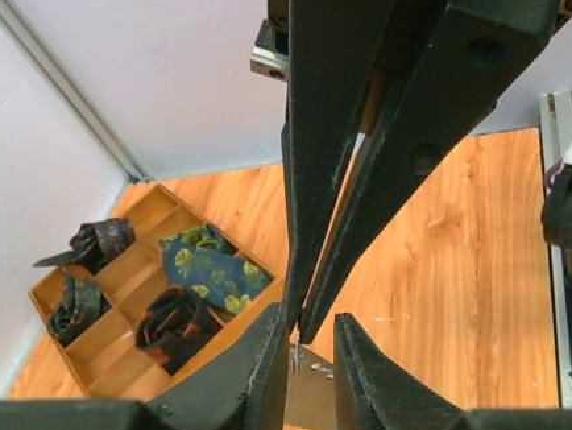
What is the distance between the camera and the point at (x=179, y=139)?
~93.5 centimeters
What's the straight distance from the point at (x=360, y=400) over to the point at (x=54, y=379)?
~73.2 centimeters
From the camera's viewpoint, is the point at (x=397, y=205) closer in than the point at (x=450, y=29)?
nope
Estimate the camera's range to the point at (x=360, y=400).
~7.9 centimeters
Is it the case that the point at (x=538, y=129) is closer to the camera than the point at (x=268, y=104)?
yep
